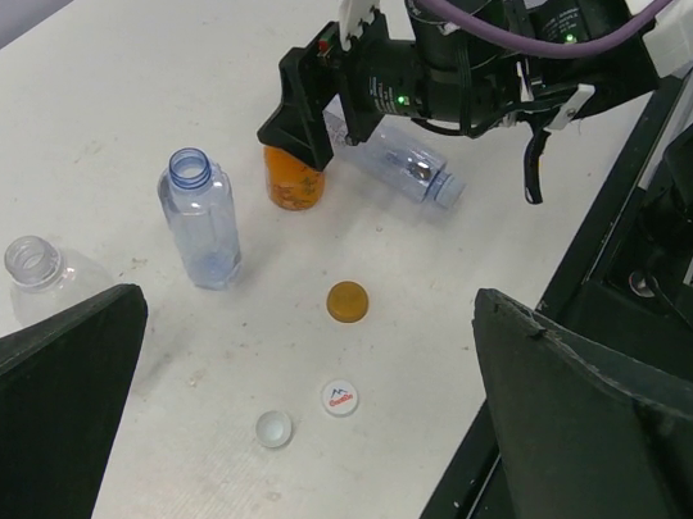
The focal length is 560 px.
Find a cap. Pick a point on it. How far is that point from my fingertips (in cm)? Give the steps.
Where the fingertips would meet: at (307, 298), depth ≈ 14.9 cm
Cap: at (347, 299), depth ≈ 54.2 cm
Forward = object depth - fingertip depth = 54.2 - 14.9 = 39.3 cm
Right of the fingertips ≈ 2.5 cm
Down from the fingertips ≈ 4.6 cm
Distance = √(forward² + right² + down²) = √(39.3² + 2.5² + 4.6²) = 39.6 cm
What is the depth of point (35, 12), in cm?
71.6
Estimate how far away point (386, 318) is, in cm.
54.1
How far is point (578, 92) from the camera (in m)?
0.346
